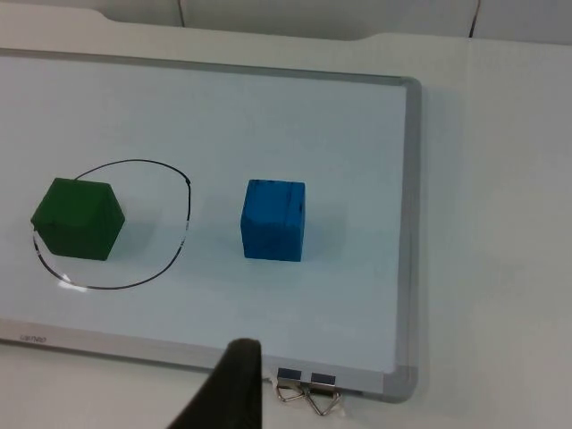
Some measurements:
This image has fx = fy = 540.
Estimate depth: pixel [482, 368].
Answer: 16.0 inches
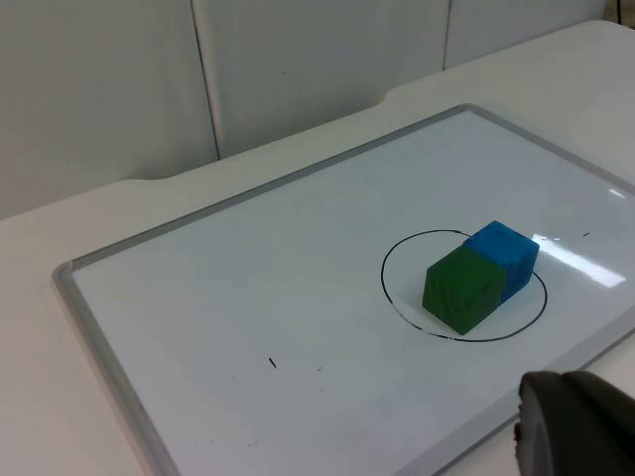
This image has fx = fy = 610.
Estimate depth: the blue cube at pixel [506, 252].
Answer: 20.8 inches
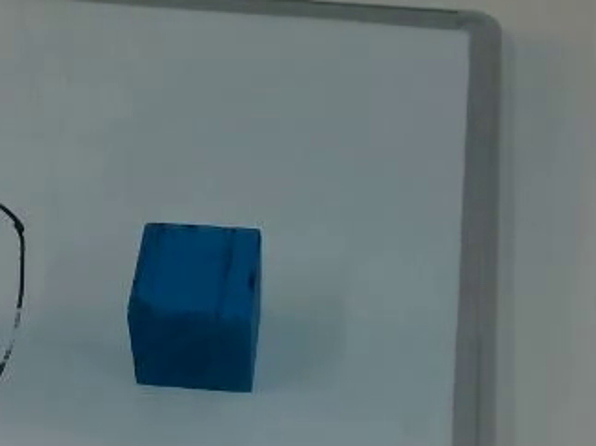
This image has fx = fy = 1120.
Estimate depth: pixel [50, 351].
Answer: 18.7 inches
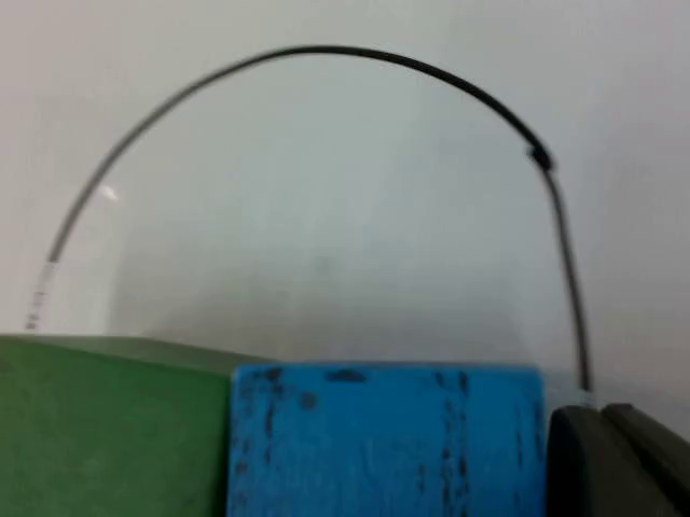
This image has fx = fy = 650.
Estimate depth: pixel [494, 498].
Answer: 4.0 inches
